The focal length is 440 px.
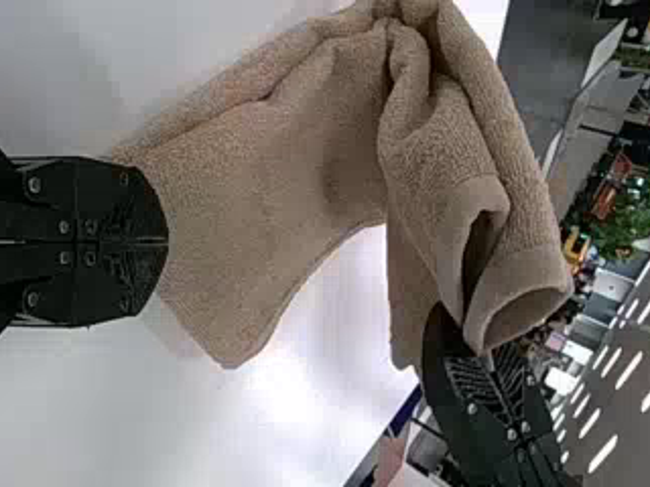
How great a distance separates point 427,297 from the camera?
257 millimetres

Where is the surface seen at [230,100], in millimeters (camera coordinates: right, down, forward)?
(-48, -72, 219)

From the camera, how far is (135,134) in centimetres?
19.0

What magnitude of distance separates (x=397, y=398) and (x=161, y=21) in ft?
2.457

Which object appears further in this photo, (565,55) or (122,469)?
(565,55)

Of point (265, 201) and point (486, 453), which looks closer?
point (486, 453)

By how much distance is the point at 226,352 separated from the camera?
0.888 ft

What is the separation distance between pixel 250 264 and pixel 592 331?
10.101 metres

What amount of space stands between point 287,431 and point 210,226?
1.015 ft

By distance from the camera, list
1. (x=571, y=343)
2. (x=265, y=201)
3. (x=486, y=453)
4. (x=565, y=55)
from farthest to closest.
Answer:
(x=571, y=343) > (x=565, y=55) > (x=265, y=201) > (x=486, y=453)

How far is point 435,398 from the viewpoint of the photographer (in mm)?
230

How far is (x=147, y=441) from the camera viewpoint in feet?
0.918

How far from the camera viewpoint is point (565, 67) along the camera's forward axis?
438.5 cm

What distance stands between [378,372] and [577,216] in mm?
9713

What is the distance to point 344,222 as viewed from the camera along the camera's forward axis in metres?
0.295

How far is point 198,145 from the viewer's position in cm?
20.7

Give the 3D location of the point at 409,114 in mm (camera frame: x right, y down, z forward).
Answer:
(43, -66, 226)

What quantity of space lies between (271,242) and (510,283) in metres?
0.132

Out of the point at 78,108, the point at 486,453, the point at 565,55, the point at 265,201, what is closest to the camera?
the point at 78,108

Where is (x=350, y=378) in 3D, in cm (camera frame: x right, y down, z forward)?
(3.1, 16.7, 54.6)

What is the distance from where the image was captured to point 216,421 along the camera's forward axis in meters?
0.337

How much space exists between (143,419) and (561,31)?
4499mm

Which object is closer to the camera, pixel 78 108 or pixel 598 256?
pixel 78 108
